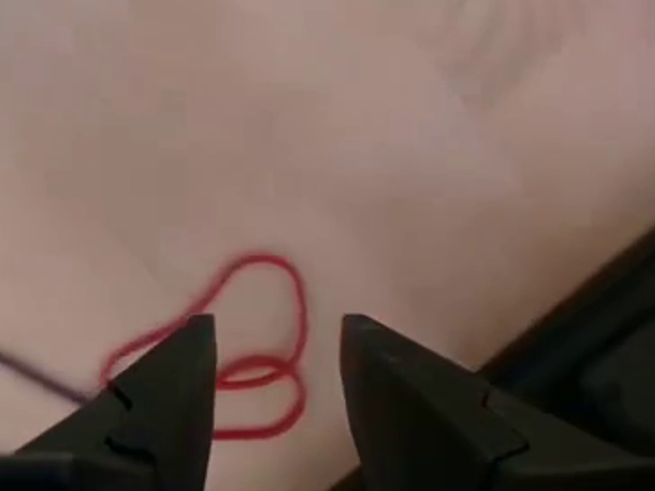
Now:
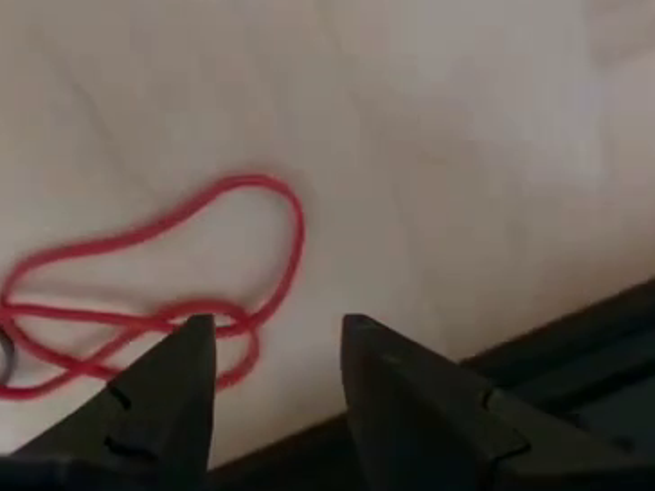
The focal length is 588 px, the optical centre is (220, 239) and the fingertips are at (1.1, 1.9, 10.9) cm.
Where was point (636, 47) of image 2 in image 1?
[499, 90]
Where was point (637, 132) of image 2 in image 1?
[536, 148]
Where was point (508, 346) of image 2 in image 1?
[507, 350]
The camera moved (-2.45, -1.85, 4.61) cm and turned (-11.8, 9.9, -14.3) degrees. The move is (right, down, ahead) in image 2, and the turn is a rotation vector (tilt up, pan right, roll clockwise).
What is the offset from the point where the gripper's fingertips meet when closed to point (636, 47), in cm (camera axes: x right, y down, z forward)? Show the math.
Match in image 1: (499, 90)
Lens distortion: small
Corrected for the turn = (499, 90) rotated by (11.8, -9.9, 14.3) degrees = (439, 32)
Shift in x = 439 − 636 = -197 px
Pixels from centre = 439 − 220 = 219 px
Depth = (focal length × move right − pixels from centre × move ahead) ÷ shift = (588 × (-2.45) − 219 × 4.61) ÷ (-197) = (-1440.6 − 1009.59) ÷ (-197) = -2450.19 ÷ (-197) = 12.4 cm
Right of the camera = (x − centre x) × depth ÷ focal length = (636 − 220) × 12.4 ÷ 588 = 8.8 cm
Down from the camera = (y − centre y) × depth ÷ focal length = (47 − 239) × 12.4 ÷ 588 = -4.0 cm
Offset = (right, down, depth) − fingertips = (8.8, -4.0, 12.4) − (1.1, 1.9, 10.9) = (7.7, -5.9, 1.5) cm
Between the fingers? no
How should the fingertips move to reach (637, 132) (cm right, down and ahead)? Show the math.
Match in image 1: (536, 148)
Lens distortion: small
Corrected for the turn = (536, 148) rotated by (11.8, -9.9, 14.3) degrees = (452, 99)
Shift in x = 452 − 637 = -185 px
Pixels from centre = 452 − 220 = 232 px
Depth = (focal length × move right − pixels from centre × move ahead) ÷ shift = (588 × (-2.45) − 232 × 4.61) ÷ (-185) = (-1440.6 − 1069.52) ÷ (-185) = -2510.12 ÷ (-185) = 13.6 cm
Right of the camera ≈ 9.8 cm
Down from the camera ≈ -2.5 cm
Offset = (right, down, depth) − fingertips = (9.8, -2.5, 13.6) − (1.1, 1.9, 10.9) = (8.7, -4.4, 2.7) cm
Between the fingers? no
